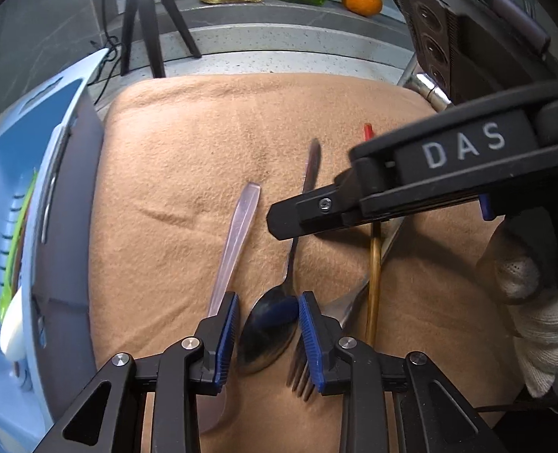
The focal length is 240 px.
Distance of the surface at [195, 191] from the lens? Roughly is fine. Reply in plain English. Close to 14 cm.
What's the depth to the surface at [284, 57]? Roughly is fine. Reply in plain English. Its depth is about 30 cm.
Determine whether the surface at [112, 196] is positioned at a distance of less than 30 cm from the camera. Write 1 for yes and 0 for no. 1
